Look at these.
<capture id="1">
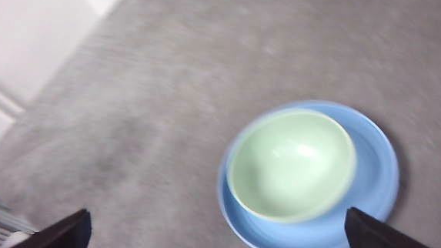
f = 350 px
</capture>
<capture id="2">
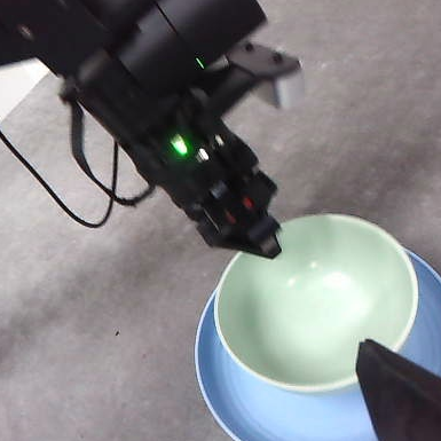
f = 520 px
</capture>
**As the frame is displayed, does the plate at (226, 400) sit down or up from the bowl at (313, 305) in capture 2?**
Down.

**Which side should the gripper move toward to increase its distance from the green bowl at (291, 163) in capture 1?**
Left.

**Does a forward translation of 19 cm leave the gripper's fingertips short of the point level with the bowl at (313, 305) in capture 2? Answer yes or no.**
Yes.

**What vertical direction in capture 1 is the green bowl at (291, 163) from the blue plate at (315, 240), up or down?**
Up.

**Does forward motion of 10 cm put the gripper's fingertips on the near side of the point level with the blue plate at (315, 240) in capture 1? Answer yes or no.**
Yes.

